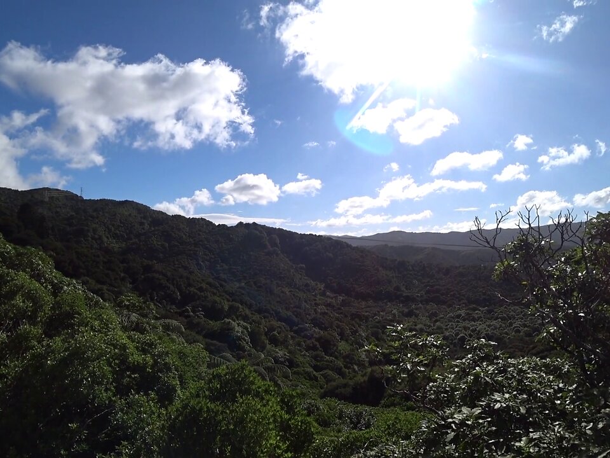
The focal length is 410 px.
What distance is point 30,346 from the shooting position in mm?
8253

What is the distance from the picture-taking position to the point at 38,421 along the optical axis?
6567 mm

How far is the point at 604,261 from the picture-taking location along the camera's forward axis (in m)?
3.21

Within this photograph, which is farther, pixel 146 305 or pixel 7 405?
pixel 146 305

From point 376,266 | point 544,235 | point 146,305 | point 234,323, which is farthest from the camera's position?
point 376,266

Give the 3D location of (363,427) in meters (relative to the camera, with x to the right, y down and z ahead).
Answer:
(2.38, 8.10, 16.63)

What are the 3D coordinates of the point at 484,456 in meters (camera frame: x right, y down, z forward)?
(1.03, 1.31, 2.37)

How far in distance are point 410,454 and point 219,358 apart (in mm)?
21260

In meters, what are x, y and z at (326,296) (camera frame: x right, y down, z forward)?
(2.86, 9.26, 55.56)

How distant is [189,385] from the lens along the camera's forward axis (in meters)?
9.60

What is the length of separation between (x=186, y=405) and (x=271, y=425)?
1164 millimetres

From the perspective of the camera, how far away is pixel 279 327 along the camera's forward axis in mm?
41533

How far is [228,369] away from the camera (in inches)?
265

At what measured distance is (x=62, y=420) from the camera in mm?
6966

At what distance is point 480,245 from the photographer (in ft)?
12.4

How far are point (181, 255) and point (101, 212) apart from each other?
14377 mm

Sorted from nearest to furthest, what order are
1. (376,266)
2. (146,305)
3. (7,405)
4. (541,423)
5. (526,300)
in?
(541,423) < (526,300) < (7,405) < (146,305) < (376,266)

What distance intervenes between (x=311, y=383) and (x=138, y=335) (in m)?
21.2

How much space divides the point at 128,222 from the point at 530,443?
2476 inches

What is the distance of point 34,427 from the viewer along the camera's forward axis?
21.4ft

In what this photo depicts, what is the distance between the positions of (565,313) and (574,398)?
2.21ft

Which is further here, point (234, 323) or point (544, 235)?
point (234, 323)

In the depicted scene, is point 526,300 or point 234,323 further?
point 234,323
